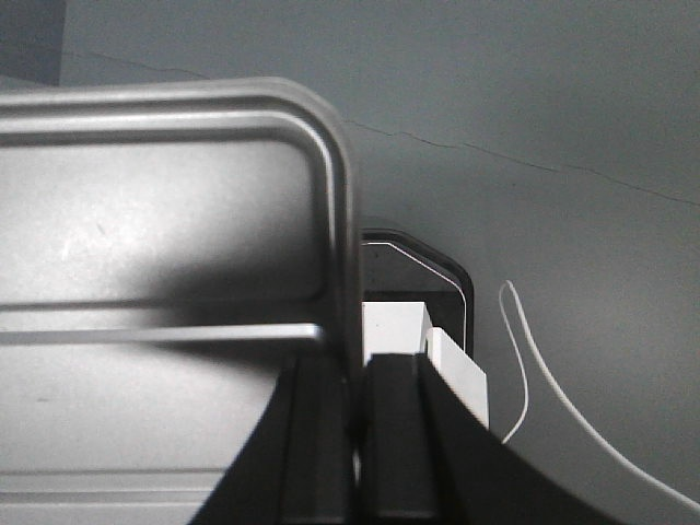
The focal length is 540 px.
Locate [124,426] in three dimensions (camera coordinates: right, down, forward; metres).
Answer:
(-0.059, 0.048, 0.142)

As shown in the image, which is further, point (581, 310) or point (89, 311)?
point (581, 310)

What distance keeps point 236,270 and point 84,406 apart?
56 mm

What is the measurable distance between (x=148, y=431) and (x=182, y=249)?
0.052m

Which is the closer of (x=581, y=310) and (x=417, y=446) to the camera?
(x=417, y=446)

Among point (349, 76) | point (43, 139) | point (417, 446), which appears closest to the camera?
point (417, 446)

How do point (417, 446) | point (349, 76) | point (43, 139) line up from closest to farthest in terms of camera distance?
point (417, 446) → point (43, 139) → point (349, 76)

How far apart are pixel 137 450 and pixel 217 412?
26 millimetres

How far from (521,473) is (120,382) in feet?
0.342

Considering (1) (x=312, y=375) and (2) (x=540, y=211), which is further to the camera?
(2) (x=540, y=211)

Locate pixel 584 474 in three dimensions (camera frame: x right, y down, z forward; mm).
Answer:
(449, 443, 1039)

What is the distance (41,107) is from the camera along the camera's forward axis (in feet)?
0.380

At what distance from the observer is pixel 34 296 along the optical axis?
132mm

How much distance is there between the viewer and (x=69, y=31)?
3.620 ft

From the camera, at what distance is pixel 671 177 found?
988mm

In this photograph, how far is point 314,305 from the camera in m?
0.128

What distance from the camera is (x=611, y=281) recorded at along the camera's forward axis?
0.864 metres

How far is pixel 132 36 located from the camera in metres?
1.083

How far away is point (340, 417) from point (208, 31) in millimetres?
1098

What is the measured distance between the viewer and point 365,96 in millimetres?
905

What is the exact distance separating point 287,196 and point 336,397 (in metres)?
0.048

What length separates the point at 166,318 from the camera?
13.3 centimetres

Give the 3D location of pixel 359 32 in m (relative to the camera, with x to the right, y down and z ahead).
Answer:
(0.015, -0.359, 0.916)
